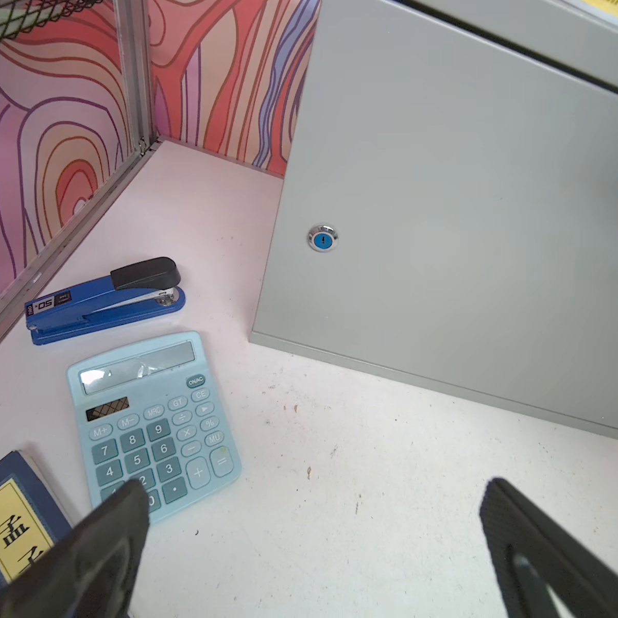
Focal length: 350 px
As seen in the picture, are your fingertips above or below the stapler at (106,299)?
below
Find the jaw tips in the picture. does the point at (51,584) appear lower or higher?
lower
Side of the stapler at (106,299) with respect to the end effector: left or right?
left
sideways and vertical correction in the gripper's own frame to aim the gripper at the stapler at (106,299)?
21.2 centimetres to the left / 7.0 centimetres down
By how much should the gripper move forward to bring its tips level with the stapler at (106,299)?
about 26.3 centimetres
